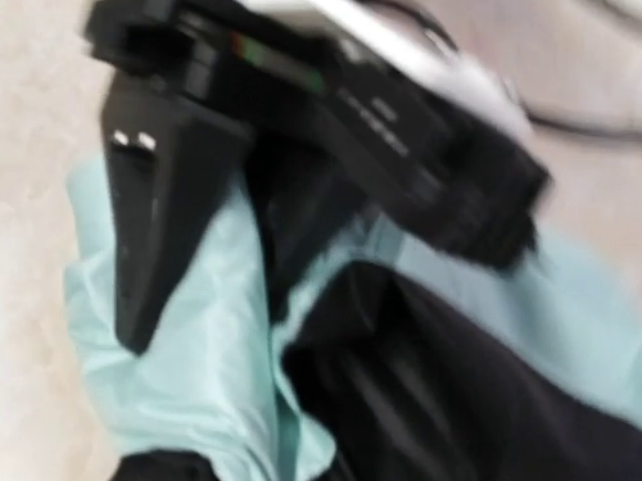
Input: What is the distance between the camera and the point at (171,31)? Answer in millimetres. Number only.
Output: 147
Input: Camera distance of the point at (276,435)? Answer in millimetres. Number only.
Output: 164
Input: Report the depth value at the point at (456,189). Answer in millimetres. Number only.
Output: 116
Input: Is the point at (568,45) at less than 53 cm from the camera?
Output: yes
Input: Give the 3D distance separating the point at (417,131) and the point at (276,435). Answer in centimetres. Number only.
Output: 8.8
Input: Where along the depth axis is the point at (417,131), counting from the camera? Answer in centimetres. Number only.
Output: 11.9
